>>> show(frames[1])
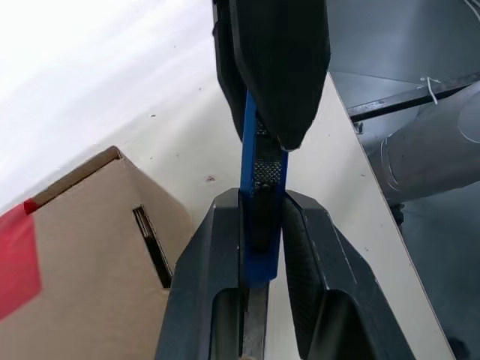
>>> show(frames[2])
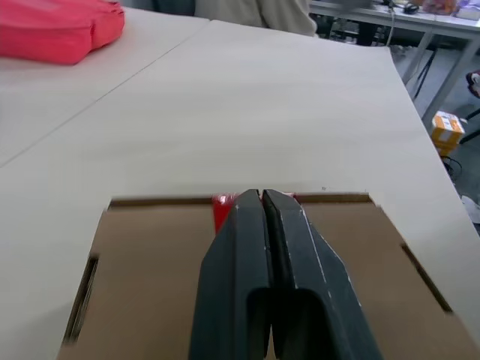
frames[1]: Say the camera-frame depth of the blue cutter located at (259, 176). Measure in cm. 9.1
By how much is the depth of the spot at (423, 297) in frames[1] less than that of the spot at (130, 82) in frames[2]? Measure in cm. 28.7
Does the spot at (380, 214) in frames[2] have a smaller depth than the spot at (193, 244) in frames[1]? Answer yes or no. No
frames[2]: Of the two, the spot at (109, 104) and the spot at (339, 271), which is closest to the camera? spot at (339, 271)
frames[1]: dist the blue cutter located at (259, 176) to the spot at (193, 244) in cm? 3.1
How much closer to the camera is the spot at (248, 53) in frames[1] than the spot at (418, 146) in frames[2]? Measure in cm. 28.5
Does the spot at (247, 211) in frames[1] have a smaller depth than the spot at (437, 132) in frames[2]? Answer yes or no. Yes
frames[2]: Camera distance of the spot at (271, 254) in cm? 6.6
